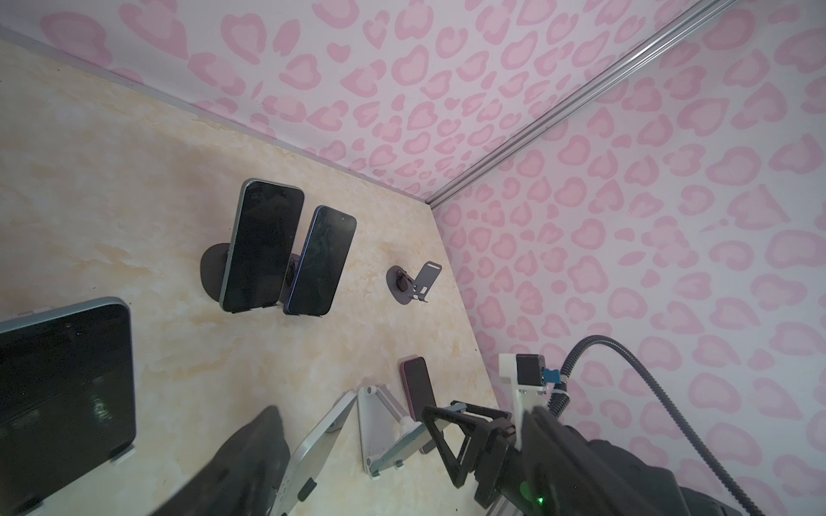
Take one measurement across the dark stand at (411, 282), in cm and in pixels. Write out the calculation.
Physical size ≈ 10.1 cm
Edges: (388, 286), (434, 280)
Size in pixels = √((434 − 388)² + (286 − 280)²) = 46 px
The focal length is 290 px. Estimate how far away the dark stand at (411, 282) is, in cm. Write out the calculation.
Depth = focal length × physical size ÷ size in pixels = 290 × 10.1 ÷ 46 = 63.7 cm
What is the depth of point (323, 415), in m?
0.395
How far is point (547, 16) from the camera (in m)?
0.521
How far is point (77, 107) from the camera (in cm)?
32.5
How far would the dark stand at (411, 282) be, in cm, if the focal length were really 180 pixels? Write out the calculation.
Depth = focal length × physical size ÷ size in pixels = 180 × 10.1 ÷ 46 = 39.5 cm
